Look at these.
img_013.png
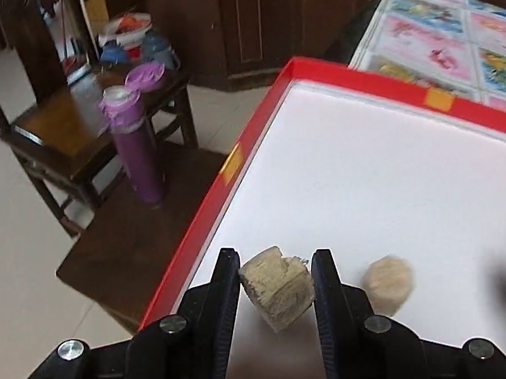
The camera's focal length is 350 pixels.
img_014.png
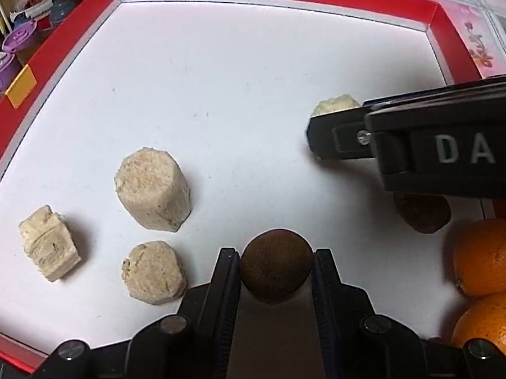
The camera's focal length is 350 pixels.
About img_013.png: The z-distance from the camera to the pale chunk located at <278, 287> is 106 millimetres.
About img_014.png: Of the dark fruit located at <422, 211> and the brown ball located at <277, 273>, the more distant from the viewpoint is the dark fruit.
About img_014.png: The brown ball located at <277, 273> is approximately 26 millimetres in width.
